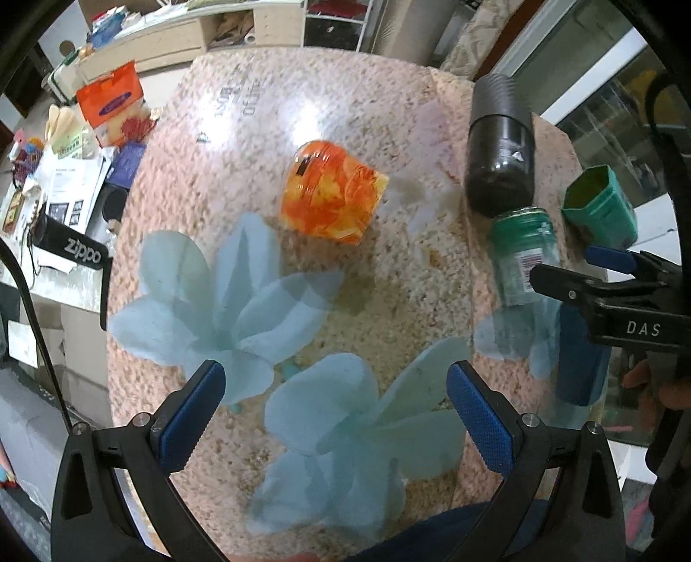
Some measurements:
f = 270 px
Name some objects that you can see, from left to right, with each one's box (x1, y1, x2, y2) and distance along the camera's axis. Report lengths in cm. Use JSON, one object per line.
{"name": "orange snack bag", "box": [280, 140, 389, 245], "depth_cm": 14.2}
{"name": "black bottle", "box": [466, 74, 535, 217], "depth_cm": 17.0}
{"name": "green lidded jar", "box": [490, 207, 560, 307], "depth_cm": 17.4}

